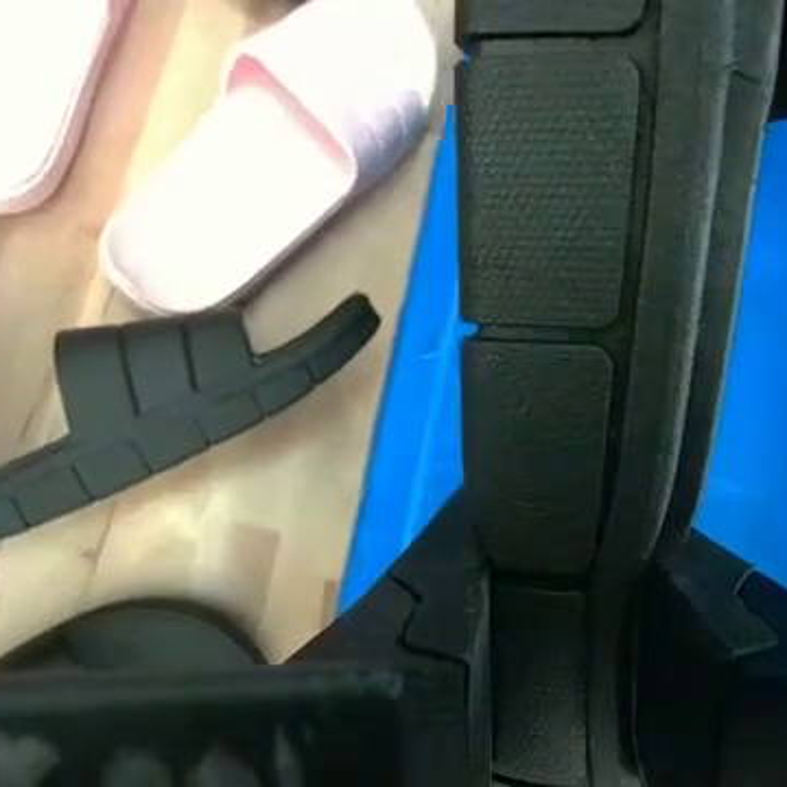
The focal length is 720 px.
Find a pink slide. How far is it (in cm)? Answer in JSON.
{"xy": [311, 127], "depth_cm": 44.2}
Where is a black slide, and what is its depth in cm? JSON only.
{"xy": [165, 381], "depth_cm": 33.0}
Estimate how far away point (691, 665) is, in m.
0.069
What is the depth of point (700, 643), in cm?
6.7
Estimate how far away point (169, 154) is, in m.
0.416
